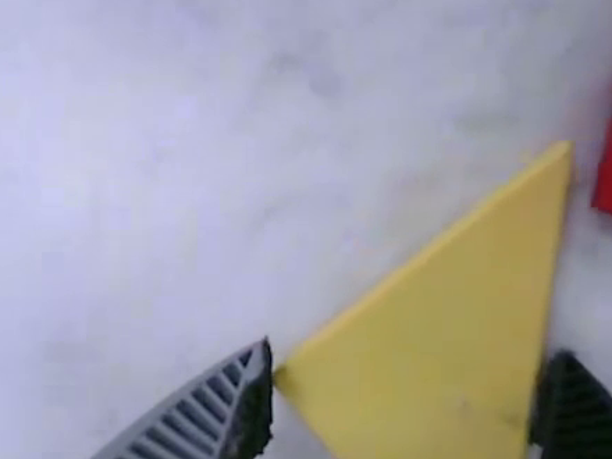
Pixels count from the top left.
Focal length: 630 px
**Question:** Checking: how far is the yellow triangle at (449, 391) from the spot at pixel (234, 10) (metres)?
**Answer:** 0.075 m

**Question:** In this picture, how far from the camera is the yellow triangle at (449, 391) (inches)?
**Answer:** 4.3 in

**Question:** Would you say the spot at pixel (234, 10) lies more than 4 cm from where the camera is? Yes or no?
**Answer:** yes

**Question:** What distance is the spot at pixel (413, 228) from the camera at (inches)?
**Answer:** 4.2 in

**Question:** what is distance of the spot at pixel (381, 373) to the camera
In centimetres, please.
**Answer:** 11.2 cm

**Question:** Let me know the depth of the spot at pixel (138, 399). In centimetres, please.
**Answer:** 12.5 cm

